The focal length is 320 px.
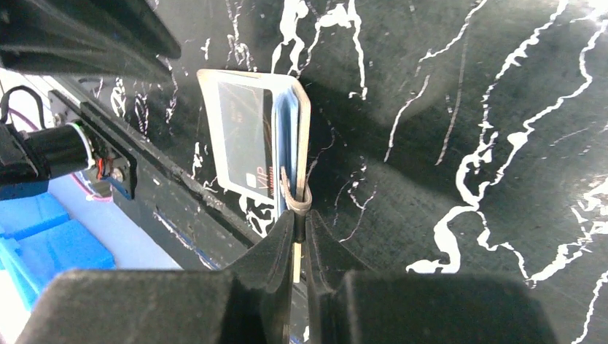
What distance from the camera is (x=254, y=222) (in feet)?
0.936

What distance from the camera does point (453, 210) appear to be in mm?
177

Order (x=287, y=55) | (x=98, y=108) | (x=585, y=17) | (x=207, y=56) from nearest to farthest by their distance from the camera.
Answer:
(x=585, y=17)
(x=287, y=55)
(x=207, y=56)
(x=98, y=108)

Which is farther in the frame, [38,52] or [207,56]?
[207,56]

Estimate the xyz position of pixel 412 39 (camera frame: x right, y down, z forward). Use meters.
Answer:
(0.055, -0.066, 0.158)

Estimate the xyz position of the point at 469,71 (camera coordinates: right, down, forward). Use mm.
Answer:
(79, -48, 149)

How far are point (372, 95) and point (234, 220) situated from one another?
0.617 ft

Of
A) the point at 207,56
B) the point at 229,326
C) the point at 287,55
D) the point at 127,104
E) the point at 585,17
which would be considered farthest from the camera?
the point at 127,104

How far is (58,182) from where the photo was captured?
58.9 centimetres

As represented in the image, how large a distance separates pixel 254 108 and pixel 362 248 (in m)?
0.126

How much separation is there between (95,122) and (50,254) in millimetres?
280

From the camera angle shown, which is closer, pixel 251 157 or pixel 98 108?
pixel 251 157

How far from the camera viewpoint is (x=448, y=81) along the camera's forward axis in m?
0.156

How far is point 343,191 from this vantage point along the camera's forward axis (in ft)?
0.710

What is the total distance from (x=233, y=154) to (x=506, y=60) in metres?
0.193

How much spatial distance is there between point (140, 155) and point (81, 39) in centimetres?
24.1

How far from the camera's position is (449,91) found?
15.7 cm

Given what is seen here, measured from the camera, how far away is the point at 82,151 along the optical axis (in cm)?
40.2

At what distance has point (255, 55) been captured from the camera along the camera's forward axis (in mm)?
218

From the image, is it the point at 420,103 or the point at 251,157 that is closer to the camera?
the point at 420,103

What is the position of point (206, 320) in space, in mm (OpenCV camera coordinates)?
(-10, 15, 31)

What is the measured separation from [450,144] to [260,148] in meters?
0.131

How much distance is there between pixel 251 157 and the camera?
0.812 ft
